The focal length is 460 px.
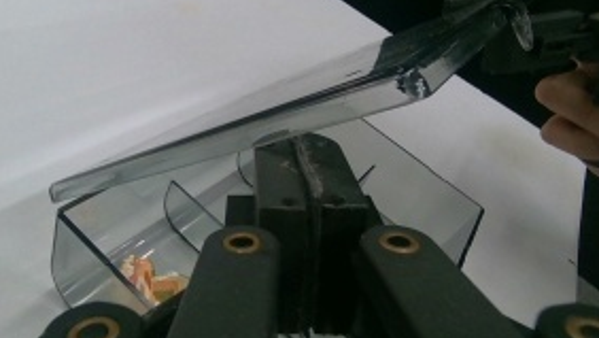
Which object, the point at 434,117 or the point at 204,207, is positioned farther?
the point at 434,117

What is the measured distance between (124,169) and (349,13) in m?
0.434

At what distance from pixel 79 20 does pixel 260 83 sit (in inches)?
5.28

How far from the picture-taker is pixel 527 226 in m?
0.362

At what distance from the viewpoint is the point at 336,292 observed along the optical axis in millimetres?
86

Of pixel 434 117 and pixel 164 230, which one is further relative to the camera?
pixel 434 117

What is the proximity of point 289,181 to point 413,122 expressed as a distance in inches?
12.95

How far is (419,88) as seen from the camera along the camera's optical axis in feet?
0.374

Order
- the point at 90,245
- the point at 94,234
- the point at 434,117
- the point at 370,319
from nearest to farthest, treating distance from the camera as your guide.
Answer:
the point at 370,319, the point at 90,245, the point at 94,234, the point at 434,117

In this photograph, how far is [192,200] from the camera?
0.228m

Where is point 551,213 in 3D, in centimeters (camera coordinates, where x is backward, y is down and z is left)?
(-39.4, 3.6, -19.9)

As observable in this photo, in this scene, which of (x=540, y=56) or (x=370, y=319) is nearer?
(x=370, y=319)

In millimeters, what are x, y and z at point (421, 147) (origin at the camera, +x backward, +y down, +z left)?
(-379, -17, -95)

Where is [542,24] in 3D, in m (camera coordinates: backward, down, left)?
(-0.224, -0.066, -0.110)

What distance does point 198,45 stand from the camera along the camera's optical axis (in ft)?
1.125

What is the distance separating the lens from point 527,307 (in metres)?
0.292

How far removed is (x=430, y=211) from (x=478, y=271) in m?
0.057

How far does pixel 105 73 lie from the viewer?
10.61 inches

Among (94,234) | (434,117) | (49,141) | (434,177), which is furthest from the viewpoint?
(434,117)

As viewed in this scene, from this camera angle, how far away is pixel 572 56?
0.787 feet

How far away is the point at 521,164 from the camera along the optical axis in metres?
0.437

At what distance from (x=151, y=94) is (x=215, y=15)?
5.73 inches
